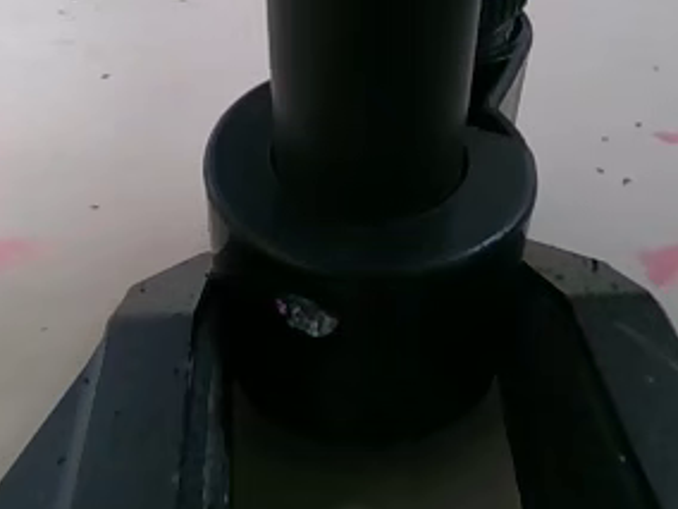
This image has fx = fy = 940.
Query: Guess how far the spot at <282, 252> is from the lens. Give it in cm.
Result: About 8 centimetres
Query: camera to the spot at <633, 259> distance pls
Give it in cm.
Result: About 11 centimetres
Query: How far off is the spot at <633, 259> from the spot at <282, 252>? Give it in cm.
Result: About 5 centimetres
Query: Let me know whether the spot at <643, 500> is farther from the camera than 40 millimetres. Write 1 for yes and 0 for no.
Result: 1
